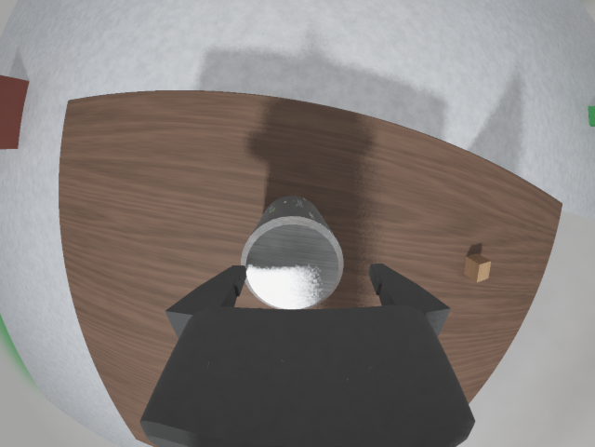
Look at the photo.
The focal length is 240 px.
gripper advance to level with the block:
10.3 centimetres
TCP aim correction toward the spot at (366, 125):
6.6 centimetres to the right; 8.7 centimetres up
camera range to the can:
14.3 centimetres
